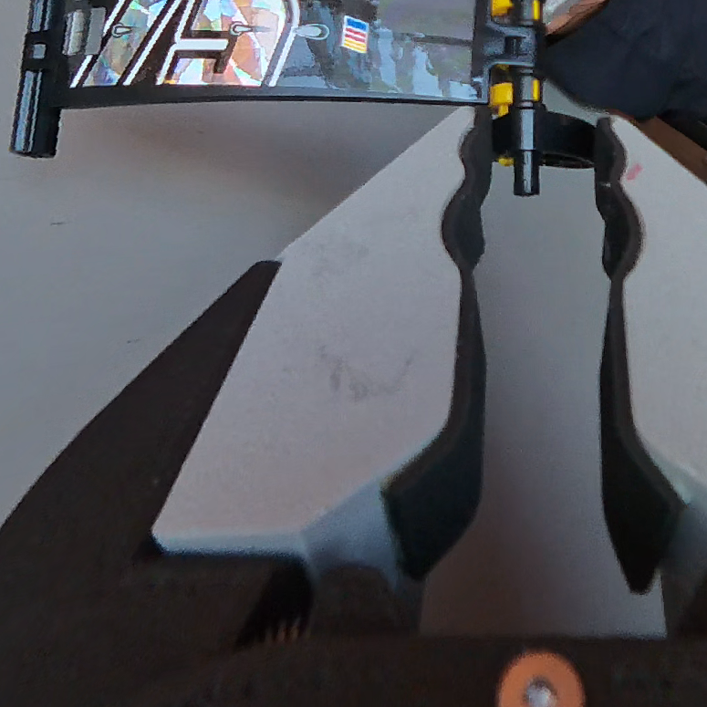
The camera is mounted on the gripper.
What's the camera depth reading for point [89, 587]? [inches] A rough figure will do.
Answer: The camera sees point [89, 587] at a depth of 3 inches.
Give me the direct distance from point [33, 473] to point [89, 587]. [inches] A rough figure will do.
Answer: The segment joining point [33, 473] and point [89, 587] has a length of 3 inches.
Estimate how far point [202, 43] lies from point [140, 509] in the physical scene. [inches] A rough figure will do.
Answer: distance from point [140, 509] to point [202, 43] is roughly 4 inches
Along the viewing direction, how far away is point [140, 509]? [inches] A rough figure will do.
Answer: Seen from the camera, point [140, 509] lies at a depth of 3 inches.
